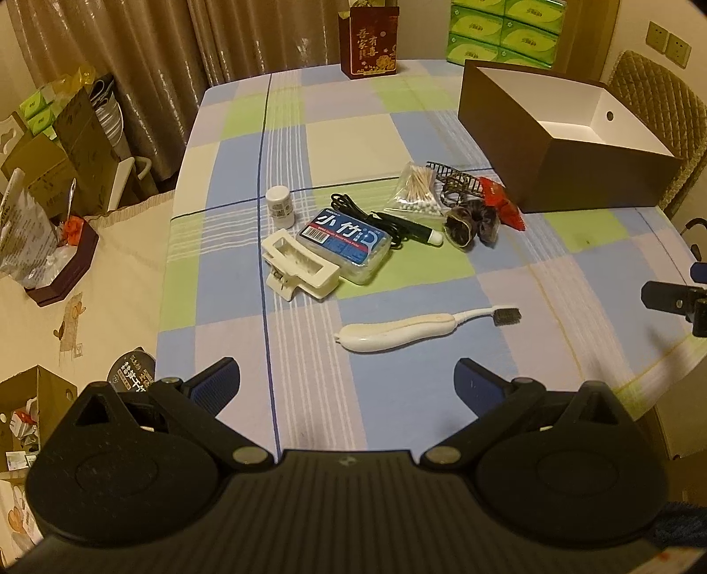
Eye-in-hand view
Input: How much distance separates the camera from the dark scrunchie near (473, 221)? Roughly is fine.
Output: 32cm
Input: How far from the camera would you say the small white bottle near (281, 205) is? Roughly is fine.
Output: 34cm
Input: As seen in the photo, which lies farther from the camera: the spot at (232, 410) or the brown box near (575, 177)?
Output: the brown box near (575, 177)
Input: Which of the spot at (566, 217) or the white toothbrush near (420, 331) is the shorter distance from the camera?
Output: the white toothbrush near (420, 331)
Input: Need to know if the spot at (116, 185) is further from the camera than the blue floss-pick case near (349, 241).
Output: yes
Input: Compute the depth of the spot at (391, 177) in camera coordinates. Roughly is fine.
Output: 42cm
